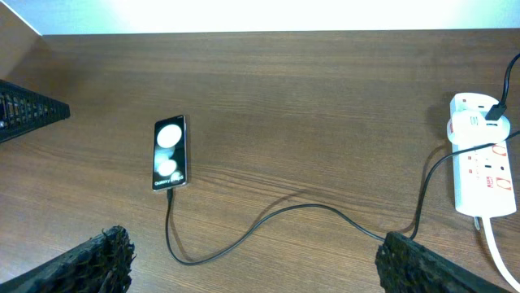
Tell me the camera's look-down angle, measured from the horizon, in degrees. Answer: 59 deg
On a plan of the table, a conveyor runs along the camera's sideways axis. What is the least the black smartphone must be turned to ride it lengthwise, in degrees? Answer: 81 deg
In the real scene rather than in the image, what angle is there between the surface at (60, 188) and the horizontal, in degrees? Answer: 0 deg
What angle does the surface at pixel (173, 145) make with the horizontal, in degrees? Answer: 2 deg
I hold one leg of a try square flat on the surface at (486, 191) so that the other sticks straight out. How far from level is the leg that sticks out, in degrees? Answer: 85 deg
